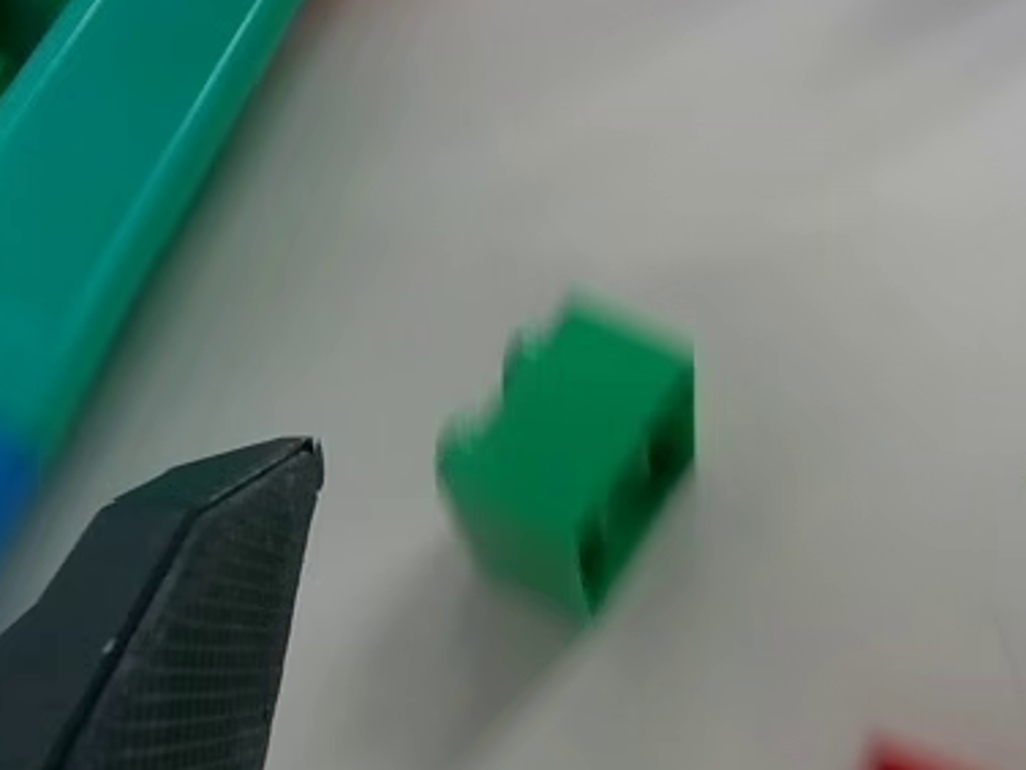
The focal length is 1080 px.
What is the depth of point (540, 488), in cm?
14.1
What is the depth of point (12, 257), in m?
0.160
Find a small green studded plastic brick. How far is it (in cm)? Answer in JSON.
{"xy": [556, 480], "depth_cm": 14.2}
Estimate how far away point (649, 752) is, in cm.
14.4
